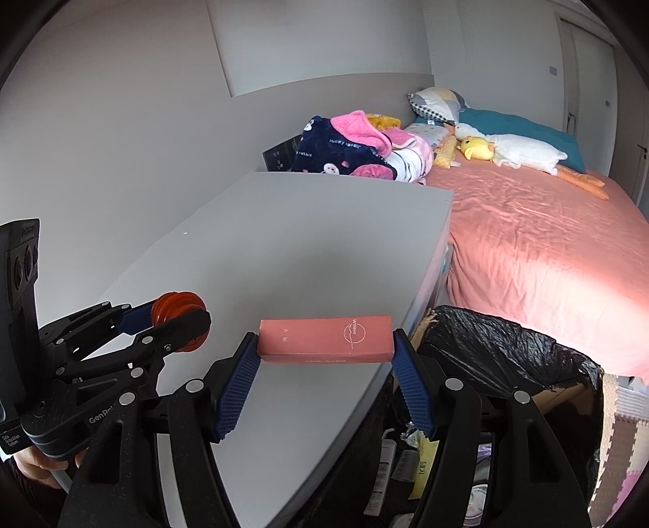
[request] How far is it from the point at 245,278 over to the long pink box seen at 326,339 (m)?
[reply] 0.220
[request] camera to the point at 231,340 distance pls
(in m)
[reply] 0.238
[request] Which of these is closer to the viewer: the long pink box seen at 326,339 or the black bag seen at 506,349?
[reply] long pink box
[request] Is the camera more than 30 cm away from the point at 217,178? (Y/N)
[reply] Y.
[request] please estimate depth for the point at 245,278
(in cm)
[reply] 30.4
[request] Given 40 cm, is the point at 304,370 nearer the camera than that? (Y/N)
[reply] Y.
